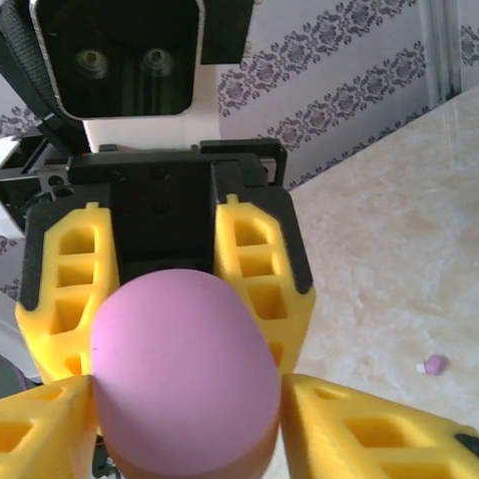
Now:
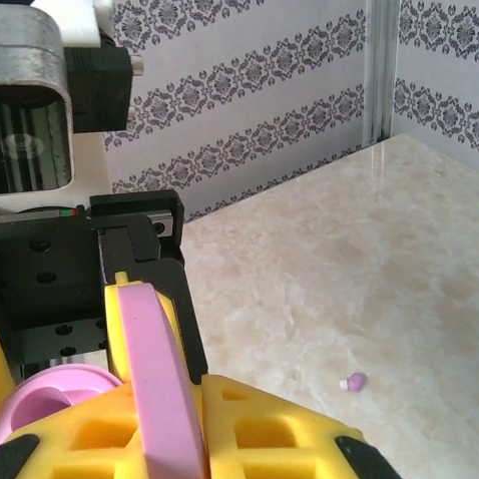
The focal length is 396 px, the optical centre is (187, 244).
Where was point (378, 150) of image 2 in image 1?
[448, 110]
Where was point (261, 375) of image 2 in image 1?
[332, 363]
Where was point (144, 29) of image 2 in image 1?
hidden
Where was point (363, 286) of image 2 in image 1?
[437, 261]
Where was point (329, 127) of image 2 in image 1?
[387, 94]
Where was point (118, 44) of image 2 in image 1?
hidden
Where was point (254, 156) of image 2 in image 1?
[308, 138]
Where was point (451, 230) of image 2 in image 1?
out of view
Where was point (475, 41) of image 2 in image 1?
out of view
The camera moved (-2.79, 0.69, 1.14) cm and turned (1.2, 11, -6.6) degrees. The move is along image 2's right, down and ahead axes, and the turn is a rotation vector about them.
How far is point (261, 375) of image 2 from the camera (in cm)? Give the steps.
Same point in image 1: (332, 363)
Lens distortion: small
Corrected for the turn = (332, 363) rotated by (-1.2, -11, 6.6) degrees = (237, 377)
Parallax in x = 237 - 261 = -24 px
Pixels from centre = 237 - 187 = 50 px
Depth = (focal length * move right - pixels from centre * move ahead) / parallax = (396 * (-2.79) - 50 * 1.14) / (-24) = (-1104.84 - 57) / (-24) = -1161.84 / (-24) = 48.4 cm
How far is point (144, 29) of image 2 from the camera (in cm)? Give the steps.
Same point in image 1: hidden, so can't triangulate
Depth ≈ 60.4 cm
